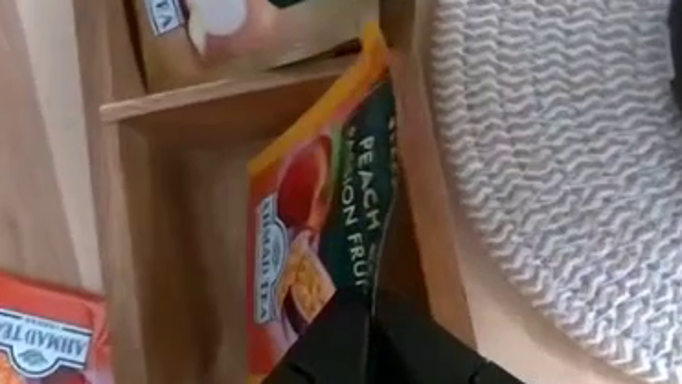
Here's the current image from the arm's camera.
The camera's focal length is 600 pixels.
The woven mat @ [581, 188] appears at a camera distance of 6.5 inches.
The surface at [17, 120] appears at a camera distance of 7.5 inches.
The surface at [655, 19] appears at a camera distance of 6.7 inches.
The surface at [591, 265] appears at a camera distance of 6.4 inches.
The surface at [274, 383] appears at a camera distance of 2.7 inches.
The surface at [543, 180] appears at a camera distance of 6.6 inches.
